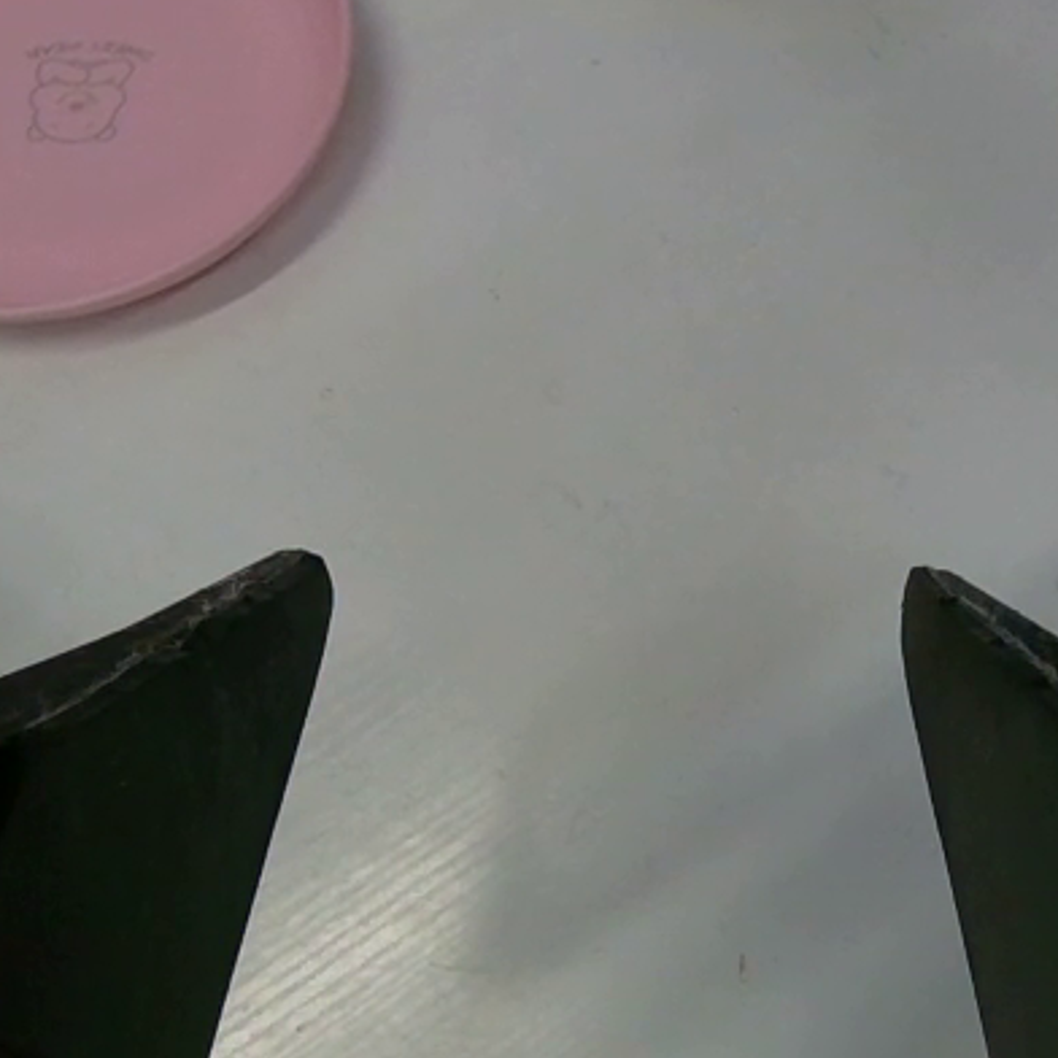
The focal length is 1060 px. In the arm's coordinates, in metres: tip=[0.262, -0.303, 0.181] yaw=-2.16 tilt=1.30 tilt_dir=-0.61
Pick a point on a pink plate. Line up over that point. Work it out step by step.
Pink plate: at (71, 47)
Where the gripper would land: (593, 759)
Gap right in the picture ~ -0.194 m
Gap up in the picture ~ 0.241 m
Picture right, in the arm's axes = (cos(yaw), sin(yaw)) = (cos(-2.16), sin(-2.16)) = (-0.556, -0.831)
Picture up, in the arm's axes = (-sin(yaw), cos(yaw)) = (0.831, -0.556)
Move = gap right * picture right + gap up * picture up = -0.194 * (-0.556, -0.831) + 0.241 * (0.831, -0.556) = (0.308, 0.027) m
New position = tip + move = (0.262, -0.303) + (0.308, 0.027) = (0.570, -0.276) m
Length of the move = sqrt(0.308**2 + 0.027**2) = 0.309 m
Lined up already (within 0.02 m)? 0.309 >= 0.02, so no
